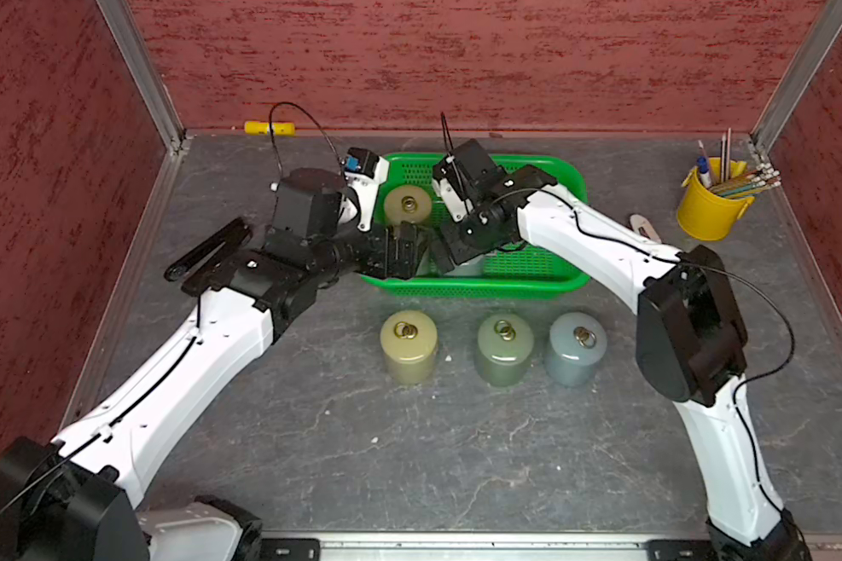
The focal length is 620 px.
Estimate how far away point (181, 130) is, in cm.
126.4
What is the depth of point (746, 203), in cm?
101.0
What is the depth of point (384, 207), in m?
1.01
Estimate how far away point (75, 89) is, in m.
0.94
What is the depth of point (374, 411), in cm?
88.6
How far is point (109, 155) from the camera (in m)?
1.04
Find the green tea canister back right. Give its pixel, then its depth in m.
(506, 341), 0.860 m
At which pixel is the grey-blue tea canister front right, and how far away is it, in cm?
(577, 344), 85.5 cm
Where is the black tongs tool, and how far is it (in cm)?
(209, 253), 102.6 cm
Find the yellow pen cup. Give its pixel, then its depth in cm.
(707, 216), 103.8 cm
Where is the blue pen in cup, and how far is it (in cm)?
(703, 166), 102.9 cm
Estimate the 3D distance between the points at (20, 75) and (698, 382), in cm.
90.1
